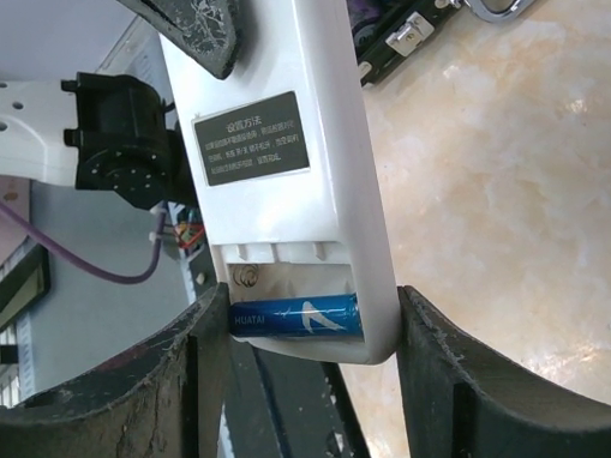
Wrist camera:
Prompt: To reach where the blue battery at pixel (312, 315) sits, must the black case at pixel (387, 58) move closer to the camera or farther from the camera?
Response: closer

Prompt: As pictured, is the black case at pixel (387, 58) to the left or the right of the gripper fingers?
Response: right

Prompt: With the blue battery as the fixed target, is the black case at pixel (387, 58) moved down or up in the image?
Response: down

